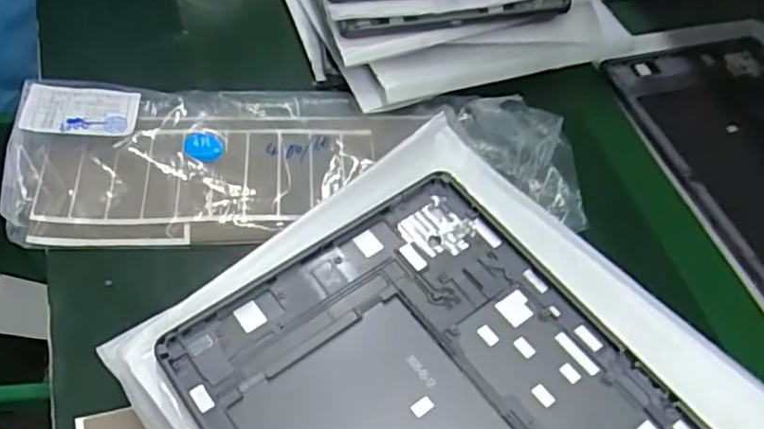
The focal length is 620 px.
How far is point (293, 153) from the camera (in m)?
0.404
